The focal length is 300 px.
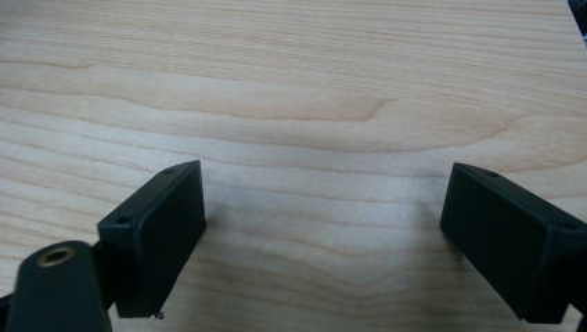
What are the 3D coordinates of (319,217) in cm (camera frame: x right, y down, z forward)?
(1.1, 2.1, 12.1)

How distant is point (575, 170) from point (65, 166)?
22.0cm

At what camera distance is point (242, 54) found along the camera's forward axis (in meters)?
0.154

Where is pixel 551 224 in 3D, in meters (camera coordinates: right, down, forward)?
(0.055, 0.013, 0.064)

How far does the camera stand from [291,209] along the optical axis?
12.3 centimetres

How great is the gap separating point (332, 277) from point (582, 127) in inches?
5.06

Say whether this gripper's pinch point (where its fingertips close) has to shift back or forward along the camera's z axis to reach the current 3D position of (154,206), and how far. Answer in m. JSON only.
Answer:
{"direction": "back", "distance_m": 0.042}

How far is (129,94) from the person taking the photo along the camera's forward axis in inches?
5.70

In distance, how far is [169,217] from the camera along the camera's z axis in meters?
0.076

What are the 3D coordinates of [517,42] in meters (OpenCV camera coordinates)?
(0.116, -0.064, 0.154)

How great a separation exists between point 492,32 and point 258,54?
12.3 cm

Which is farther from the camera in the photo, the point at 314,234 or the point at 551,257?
the point at 314,234

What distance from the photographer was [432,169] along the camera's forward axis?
12.8cm

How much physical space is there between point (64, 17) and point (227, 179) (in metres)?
0.142

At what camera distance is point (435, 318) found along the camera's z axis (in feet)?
0.369

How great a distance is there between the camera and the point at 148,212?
0.222 ft

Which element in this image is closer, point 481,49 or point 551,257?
point 551,257

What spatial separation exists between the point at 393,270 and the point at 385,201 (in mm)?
27

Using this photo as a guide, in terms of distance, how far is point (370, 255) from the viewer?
0.382ft

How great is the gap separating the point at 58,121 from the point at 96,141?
23mm

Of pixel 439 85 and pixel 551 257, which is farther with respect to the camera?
pixel 439 85

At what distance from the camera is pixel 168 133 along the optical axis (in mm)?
136

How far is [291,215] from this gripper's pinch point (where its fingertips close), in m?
0.019

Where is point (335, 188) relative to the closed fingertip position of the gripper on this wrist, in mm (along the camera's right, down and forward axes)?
(9, 3, 13)

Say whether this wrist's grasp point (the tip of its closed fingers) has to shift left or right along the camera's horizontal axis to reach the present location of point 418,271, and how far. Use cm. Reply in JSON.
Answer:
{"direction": "right", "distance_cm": 4.0}
